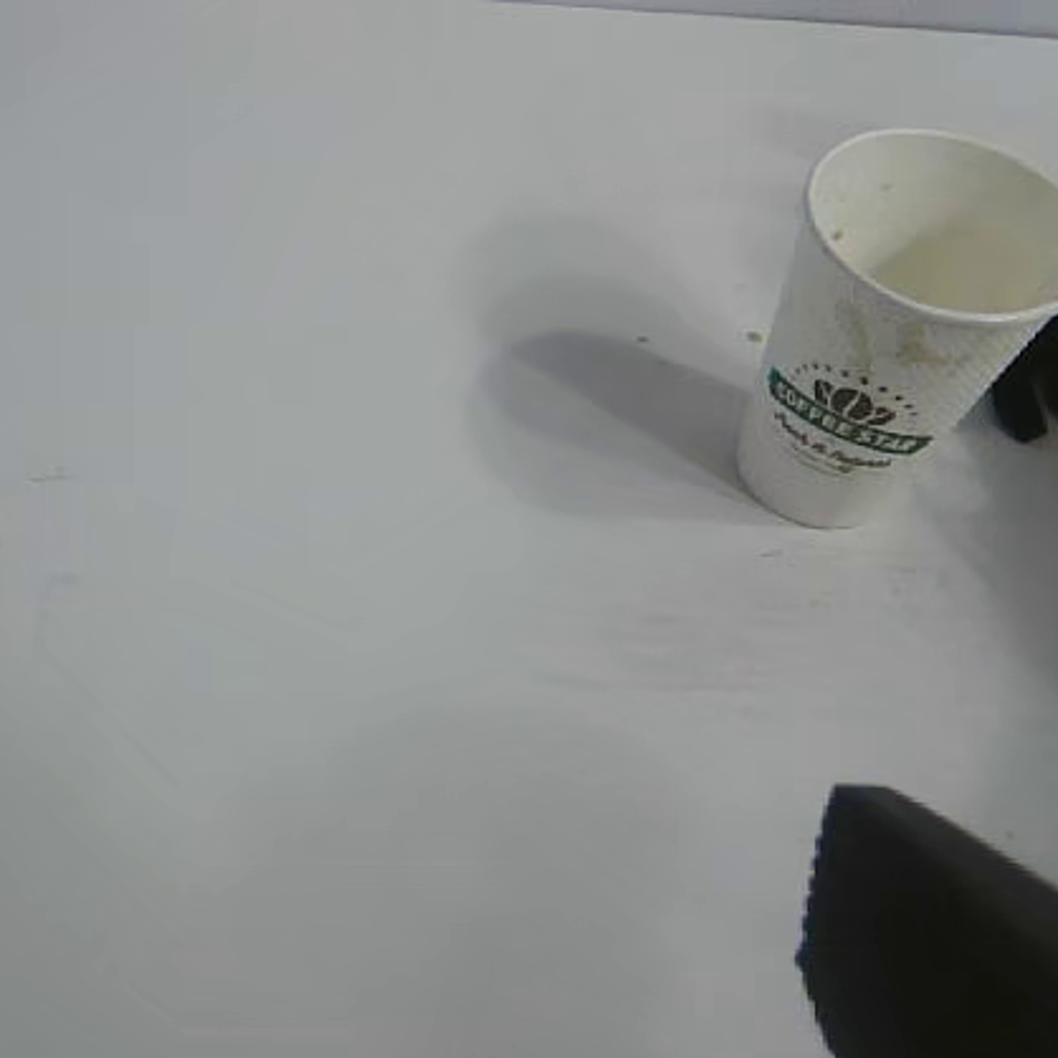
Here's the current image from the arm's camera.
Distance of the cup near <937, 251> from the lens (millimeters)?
It's 449 millimeters away.
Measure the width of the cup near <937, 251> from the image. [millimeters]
It measures about 73 millimeters.
